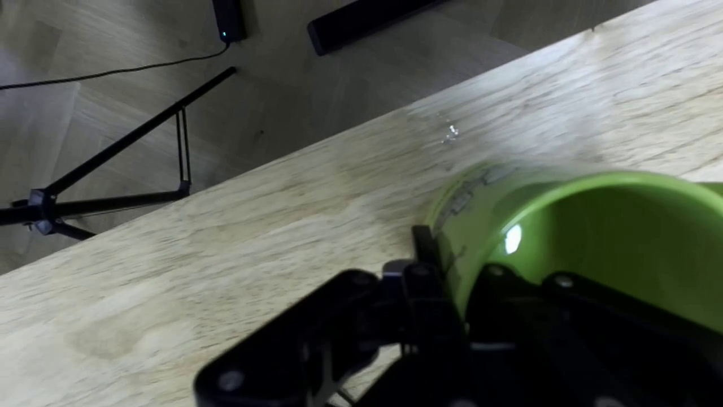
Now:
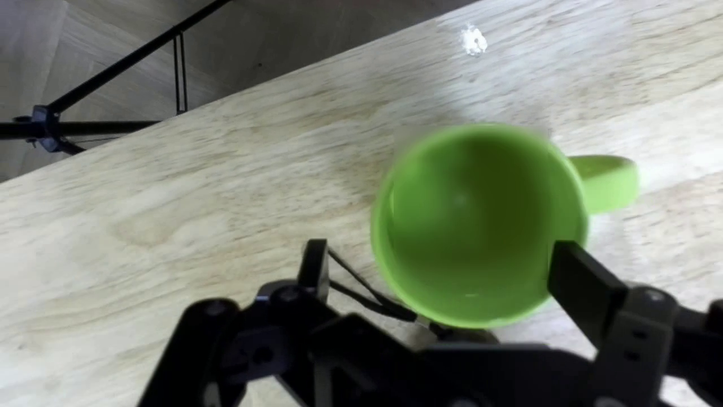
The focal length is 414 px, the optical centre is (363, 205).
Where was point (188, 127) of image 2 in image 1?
[152, 228]
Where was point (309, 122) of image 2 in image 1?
[277, 219]
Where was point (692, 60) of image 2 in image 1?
[688, 138]
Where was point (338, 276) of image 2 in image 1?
hidden
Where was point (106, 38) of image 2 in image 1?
[114, 114]
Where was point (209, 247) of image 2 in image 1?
[175, 356]
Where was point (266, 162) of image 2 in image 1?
[233, 262]
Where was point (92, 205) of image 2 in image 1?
[52, 313]
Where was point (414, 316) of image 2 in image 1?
out of view
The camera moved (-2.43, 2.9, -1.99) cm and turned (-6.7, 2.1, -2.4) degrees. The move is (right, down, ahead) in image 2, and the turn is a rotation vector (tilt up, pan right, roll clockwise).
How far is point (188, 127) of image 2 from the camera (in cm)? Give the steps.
In image 1: (152, 228)
Lens distortion: small
With the camera's turn undone = (152, 228) rotated by (6.7, -2.1, 2.4) degrees = (132, 170)
Disparity in x = 132 - 188 = -56 px
Pixels from centre = 132 - 363 = -231 px
Depth = (focal length * move right - pixels from centre * move ahead) / disparity = (414 * (-2.43) - (-231) * (-1.99)) / (-56) = (-1006.02 - 459.69) / (-56) = -1465.71 / (-56) = 26.2 cm
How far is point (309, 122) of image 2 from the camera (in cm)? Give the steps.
In image 1: (277, 219)
Lens distortion: small
With the camera's turn undone = (277, 219) rotated by (6.7, -2.1, 2.4) degrees = (261, 166)
Disparity in x = 261 - 309 = -48 px
Pixels from centre = 261 - 363 = -102 px
Depth = (focal length * move right - pixels from centre * move ahead) / disparity = (414 * (-2.43) - (-102) * (-1.99)) / (-48) = (-1006.02 - 202.98) / (-48) = -1209 / (-48) = 25.2 cm
